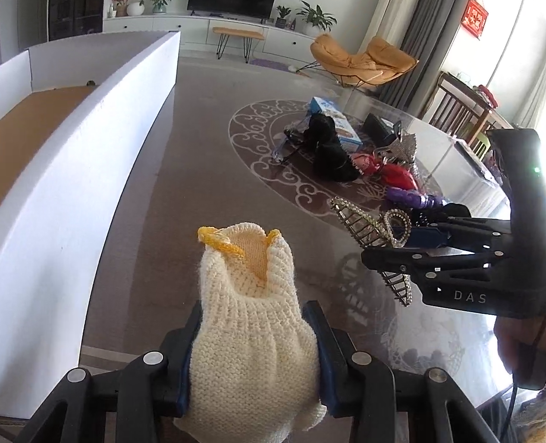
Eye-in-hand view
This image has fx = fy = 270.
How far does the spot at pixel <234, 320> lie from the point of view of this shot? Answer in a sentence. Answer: The estimated depth of the spot at pixel <234, 320> from the camera is 9.1 cm.
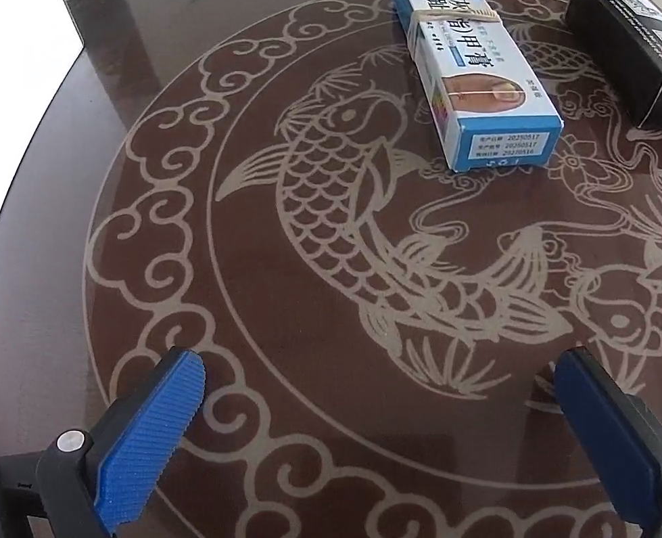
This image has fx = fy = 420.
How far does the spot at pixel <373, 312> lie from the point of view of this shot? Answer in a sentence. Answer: The estimated depth of the spot at pixel <373, 312> from the camera is 12.5 cm.
